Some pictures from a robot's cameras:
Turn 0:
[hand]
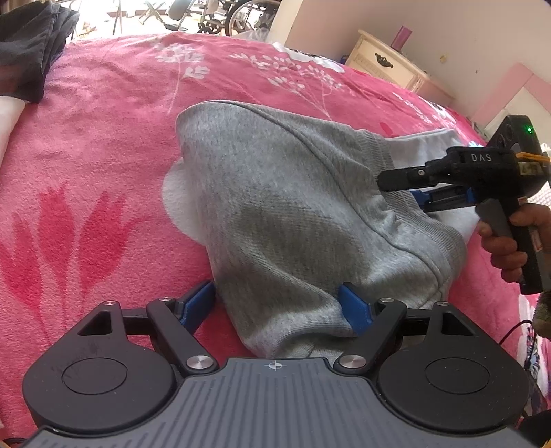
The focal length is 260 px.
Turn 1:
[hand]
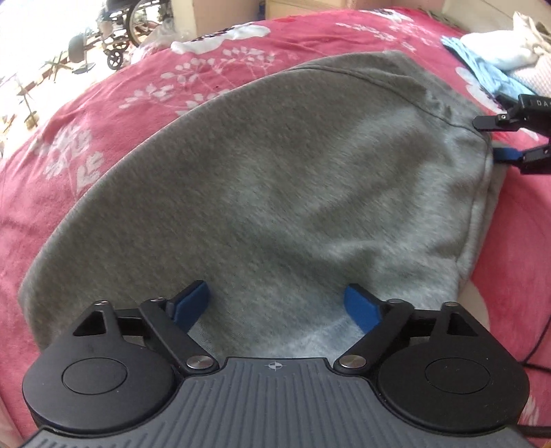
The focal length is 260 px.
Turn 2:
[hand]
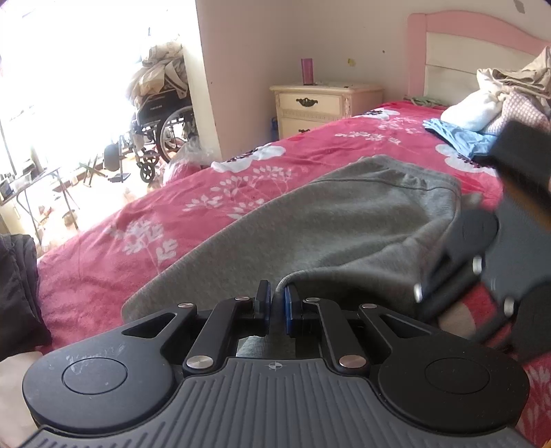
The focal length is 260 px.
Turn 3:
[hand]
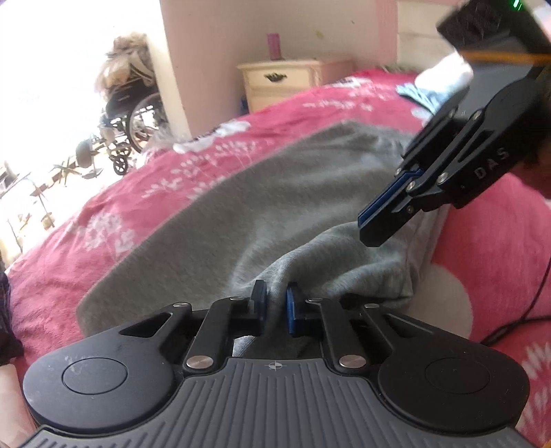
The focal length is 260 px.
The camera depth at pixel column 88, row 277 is 24.7 cm.
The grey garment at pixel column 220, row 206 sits 26.0 cm from the camera.
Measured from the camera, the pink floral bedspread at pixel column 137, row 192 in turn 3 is 36.9 cm away.
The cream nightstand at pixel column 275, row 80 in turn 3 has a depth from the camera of 122.0 cm.
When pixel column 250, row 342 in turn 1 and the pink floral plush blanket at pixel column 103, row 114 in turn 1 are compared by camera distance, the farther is the pink floral plush blanket at pixel column 103, row 114 in turn 1.
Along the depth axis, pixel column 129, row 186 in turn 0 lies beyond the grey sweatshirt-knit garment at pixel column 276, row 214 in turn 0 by 2.4 cm.
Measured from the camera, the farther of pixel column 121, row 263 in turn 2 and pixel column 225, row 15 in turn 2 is pixel column 225, row 15 in turn 2.
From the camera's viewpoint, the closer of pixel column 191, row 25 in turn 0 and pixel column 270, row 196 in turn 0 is pixel column 270, row 196 in turn 0.
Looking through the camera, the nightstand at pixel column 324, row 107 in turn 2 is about 123.4 cm away.
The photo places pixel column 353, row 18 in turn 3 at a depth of 107.0 cm.
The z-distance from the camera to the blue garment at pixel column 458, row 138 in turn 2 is 55.3 cm.
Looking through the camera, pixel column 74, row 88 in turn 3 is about 140.5 cm away.
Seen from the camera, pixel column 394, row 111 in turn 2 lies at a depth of 86.7 cm.
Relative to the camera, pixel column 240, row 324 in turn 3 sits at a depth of 9.5 cm.
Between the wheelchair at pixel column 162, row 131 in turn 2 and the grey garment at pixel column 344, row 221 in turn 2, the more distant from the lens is the wheelchair.
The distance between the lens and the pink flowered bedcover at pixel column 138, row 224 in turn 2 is 38.3 cm.
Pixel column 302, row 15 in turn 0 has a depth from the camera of 109.8 cm.
